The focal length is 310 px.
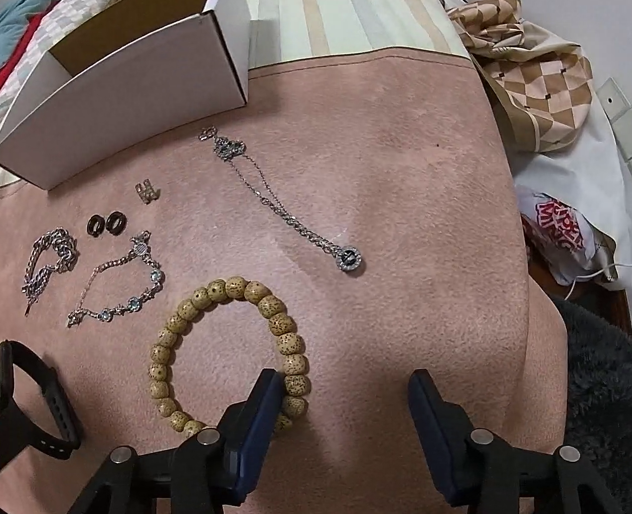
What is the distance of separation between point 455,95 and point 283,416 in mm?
198

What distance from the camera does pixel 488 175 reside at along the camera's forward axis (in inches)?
5.54

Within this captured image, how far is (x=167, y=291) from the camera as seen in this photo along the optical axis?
0.138 meters

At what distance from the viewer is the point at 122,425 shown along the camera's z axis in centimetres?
12.1

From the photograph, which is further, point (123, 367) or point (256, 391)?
point (123, 367)

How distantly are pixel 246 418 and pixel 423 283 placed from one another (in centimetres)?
9.0

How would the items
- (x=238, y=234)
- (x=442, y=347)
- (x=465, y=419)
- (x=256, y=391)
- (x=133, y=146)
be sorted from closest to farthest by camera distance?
(x=465, y=419)
(x=256, y=391)
(x=442, y=347)
(x=238, y=234)
(x=133, y=146)

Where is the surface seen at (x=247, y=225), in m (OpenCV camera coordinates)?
(-0.032, -0.015, 0.143)

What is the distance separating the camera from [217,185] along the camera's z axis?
0.495 feet

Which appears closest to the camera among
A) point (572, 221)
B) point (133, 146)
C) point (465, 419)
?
point (465, 419)

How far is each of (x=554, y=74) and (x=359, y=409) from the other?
69.3 centimetres

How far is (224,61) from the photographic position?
13.0 cm

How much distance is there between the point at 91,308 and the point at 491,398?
212 millimetres

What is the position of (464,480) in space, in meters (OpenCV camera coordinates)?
(0.035, 0.053, 0.054)

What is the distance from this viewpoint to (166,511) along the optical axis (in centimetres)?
10.5

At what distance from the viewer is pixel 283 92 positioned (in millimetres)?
166

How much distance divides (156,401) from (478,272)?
163 millimetres

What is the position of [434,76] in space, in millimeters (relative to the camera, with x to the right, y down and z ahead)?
(71, -118, 162)

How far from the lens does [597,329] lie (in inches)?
5.98

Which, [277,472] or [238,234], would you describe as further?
[238,234]

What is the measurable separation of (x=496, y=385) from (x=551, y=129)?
515 millimetres

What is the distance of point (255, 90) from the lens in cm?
16.9

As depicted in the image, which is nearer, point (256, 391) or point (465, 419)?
point (465, 419)
